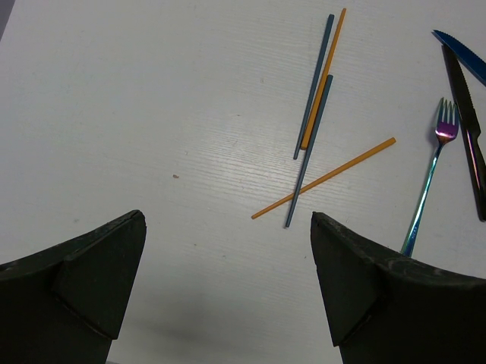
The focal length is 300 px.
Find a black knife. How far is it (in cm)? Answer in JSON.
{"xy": [469, 124], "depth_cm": 34.5}
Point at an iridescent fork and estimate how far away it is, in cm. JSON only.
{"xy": [448, 117], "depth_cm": 33.7}
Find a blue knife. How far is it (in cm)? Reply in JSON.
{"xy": [466, 56], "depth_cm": 35.9}
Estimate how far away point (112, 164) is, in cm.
34.0
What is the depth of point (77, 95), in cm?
35.2
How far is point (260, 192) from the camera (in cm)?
33.6
